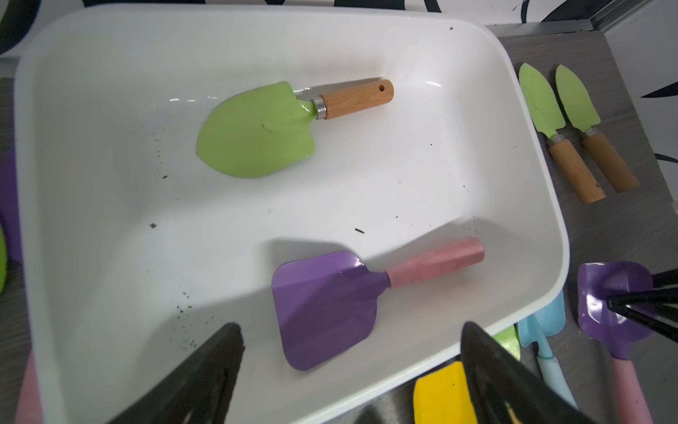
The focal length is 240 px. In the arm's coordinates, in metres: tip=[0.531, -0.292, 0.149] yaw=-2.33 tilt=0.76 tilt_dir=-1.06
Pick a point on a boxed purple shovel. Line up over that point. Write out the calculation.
Boxed purple shovel: pixel (322, 308)
Spot straight below the gripper: (311, 303)
Offset right in the image ≈ 0.009 m
Offset up in the image ≈ -0.005 m
Image right, in the arm's axes = (cos(yaw), sin(yaw)) = (cos(-2.33), sin(-2.33)) = (-0.688, -0.725)
Image up, in the arm's axes = (-sin(yaw), cos(yaw)) = (0.725, -0.688)
Move = offset right × image right + offset up × image up = 0.009 × (-0.688, -0.725) + (-0.005) × (0.725, -0.688) = (-0.010, -0.003) m
New position = tip + move = (0.531, -0.292) + (-0.010, -0.003) = (0.521, -0.295) m
Distance to move = √((-0.010)² + (-0.003)²) = 0.010 m
Already lined up (within 0.02 m)? 0.010 < 0.02, so yes
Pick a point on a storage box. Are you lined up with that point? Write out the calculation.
Storage box: pixel (403, 176)
Spot straight below the gripper: (311, 303)
Offset right in the image ≈ 0.092 m
Offset up in the image ≈ 0.112 m
Image right, in the arm's axes = (cos(yaw), sin(yaw)) = (cos(-2.33), sin(-2.33)) = (-0.688, -0.725)
Image up, in the arm's axes = (-sin(yaw), cos(yaw)) = (0.725, -0.688)
Move = offset right × image right + offset up × image up = 0.092 × (-0.688, -0.725) + 0.112 × (0.725, -0.688) = (0.018, -0.144) m
New position = tip + move = (0.531, -0.292) + (0.018, -0.144) = (0.549, -0.436) m
Distance to move = √(0.018² + (-0.144)²) = 0.145 m
Lined up (within 0.02 m)? 0.145 ≥ 0.02, so no
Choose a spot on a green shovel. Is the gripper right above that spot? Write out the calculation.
Green shovel: pixel (257, 136)
Spot straight below the gripper: (311, 303)
Offset right in the image ≈ -0.051 m
Offset up in the image ≈ 0.125 m
Image right, in the arm's axes = (cos(yaw), sin(yaw)) = (cos(-2.33), sin(-2.33)) = (-0.688, -0.725)
Image up, in the arm's axes = (-sin(yaw), cos(yaw)) = (0.725, -0.688)
Move = offset right × image right + offset up × image up = -0.051 × (-0.688, -0.725) + 0.125 × (0.725, -0.688) = (0.126, -0.049) m
New position = tip + move = (0.531, -0.292) + (0.126, -0.049) = (0.657, -0.341) m
Distance to move = √(0.126² + (-0.049)²) = 0.135 m
Lined up (within 0.02 m)? 0.135 ≥ 0.02, so no
